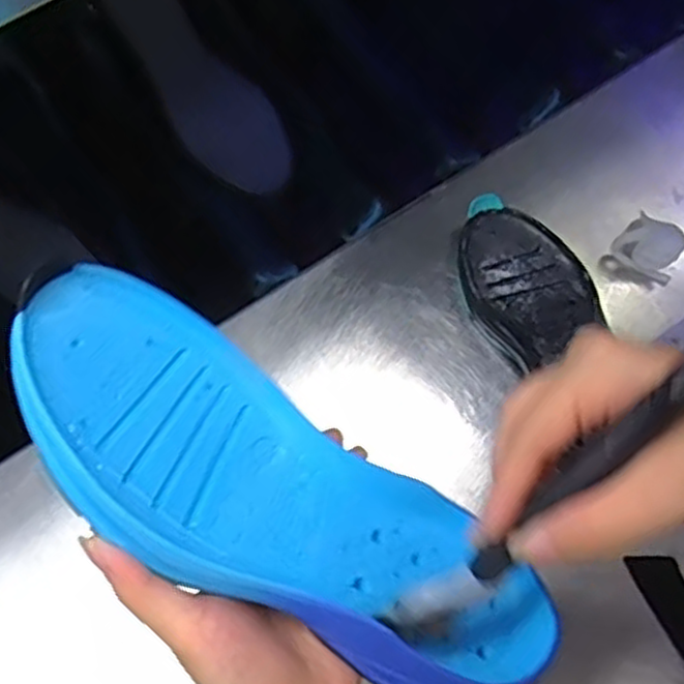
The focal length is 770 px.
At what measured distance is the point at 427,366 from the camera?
55.4 centimetres

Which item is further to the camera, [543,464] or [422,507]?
[422,507]

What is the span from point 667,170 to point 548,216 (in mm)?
122

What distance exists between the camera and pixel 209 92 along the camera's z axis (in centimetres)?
65.4

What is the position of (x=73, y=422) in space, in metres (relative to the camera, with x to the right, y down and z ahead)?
(-0.103, 0.031, 0.296)

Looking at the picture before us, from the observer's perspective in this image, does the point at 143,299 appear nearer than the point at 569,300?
Yes

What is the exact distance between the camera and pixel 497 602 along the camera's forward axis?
0.351m

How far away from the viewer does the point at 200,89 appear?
0.653m

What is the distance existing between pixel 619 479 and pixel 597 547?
0.079 feet

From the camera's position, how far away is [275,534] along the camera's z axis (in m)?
0.320

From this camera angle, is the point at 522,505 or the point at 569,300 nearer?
the point at 522,505

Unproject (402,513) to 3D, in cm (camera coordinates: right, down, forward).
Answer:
(2.7, 7.8, 34.8)

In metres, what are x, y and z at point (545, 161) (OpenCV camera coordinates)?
(0.162, -0.143, 0.609)

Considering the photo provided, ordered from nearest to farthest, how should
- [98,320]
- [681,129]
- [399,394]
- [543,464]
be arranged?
[543,464] < [98,320] < [399,394] < [681,129]

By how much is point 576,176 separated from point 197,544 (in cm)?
44.0

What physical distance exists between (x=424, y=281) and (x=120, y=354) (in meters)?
0.301

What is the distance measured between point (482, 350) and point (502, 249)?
0.251 feet

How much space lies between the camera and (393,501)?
0.348 m

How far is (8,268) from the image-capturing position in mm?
606

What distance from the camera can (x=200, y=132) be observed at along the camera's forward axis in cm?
65.5

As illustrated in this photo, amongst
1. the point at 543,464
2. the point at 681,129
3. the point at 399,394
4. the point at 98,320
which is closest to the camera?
the point at 543,464

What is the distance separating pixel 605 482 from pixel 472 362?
301 mm

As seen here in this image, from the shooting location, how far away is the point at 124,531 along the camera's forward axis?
289 millimetres
